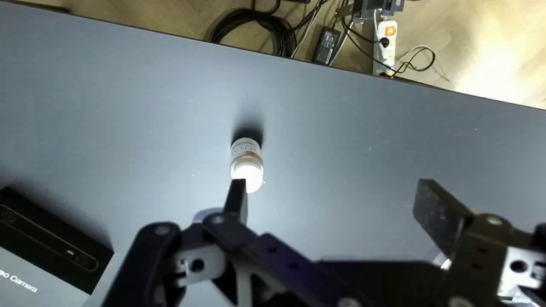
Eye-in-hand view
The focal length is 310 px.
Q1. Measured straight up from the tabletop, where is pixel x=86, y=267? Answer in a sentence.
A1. Pixel x=86, y=267 is 5.8 centimetres above the tabletop.

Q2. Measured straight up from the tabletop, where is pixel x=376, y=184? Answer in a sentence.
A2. Pixel x=376, y=184 is 0.0 centimetres above the tabletop.

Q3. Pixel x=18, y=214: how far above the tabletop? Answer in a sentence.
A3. Pixel x=18, y=214 is 3.2 centimetres above the tabletop.

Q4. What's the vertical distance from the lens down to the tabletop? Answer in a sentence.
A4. The lens's height over the tabletop is 49.1 centimetres.

